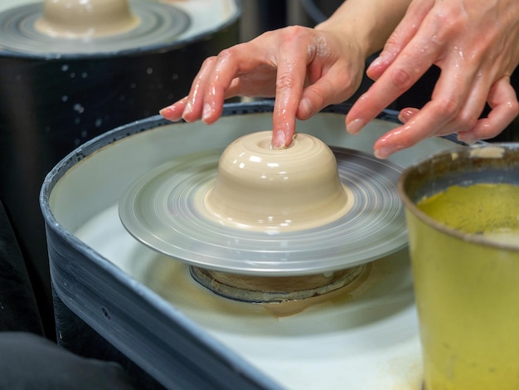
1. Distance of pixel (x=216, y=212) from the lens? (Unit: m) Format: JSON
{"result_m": 0.955}
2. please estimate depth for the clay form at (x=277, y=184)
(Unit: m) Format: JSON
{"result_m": 0.922}
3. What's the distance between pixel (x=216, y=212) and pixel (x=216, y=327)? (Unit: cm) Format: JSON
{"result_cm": 12.1}
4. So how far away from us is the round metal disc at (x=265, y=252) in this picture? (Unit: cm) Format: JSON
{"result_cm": 88.5}
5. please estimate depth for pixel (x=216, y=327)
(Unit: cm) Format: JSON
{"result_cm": 88.2}
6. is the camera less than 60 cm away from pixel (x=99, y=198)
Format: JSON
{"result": false}
